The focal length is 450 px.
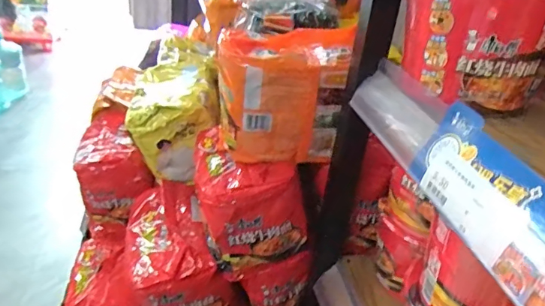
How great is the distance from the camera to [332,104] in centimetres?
55.4

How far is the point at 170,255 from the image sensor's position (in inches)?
24.71

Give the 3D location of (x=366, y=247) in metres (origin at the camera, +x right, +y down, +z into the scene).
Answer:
(0.133, 0.133, 0.631)

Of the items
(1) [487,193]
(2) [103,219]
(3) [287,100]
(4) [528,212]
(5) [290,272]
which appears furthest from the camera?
(2) [103,219]

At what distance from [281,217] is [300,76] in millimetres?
184

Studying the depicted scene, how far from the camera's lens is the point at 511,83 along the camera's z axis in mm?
368

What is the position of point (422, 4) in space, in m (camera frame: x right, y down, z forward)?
(0.128, -0.127, 0.383)

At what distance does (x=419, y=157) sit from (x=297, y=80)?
0.211 m

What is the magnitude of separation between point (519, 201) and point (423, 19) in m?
0.188

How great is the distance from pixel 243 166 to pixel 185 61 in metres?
0.356

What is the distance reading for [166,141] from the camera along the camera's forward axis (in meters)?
0.701

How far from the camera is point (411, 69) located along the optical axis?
0.414m

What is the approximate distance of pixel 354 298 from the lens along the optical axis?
21.77 inches

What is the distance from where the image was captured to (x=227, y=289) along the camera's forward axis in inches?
25.16

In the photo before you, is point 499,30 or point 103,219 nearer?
point 499,30

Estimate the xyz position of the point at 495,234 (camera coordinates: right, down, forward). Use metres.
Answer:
(0.138, 0.050, 0.275)

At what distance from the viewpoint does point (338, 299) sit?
1.861 ft

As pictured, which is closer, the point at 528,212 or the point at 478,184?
the point at 528,212

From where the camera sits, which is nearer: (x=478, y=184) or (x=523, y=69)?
(x=478, y=184)

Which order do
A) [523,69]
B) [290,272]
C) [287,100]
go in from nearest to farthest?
[523,69]
[287,100]
[290,272]

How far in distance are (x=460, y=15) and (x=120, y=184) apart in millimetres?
593

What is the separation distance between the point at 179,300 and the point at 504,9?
1.713ft

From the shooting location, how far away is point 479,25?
1.236 feet
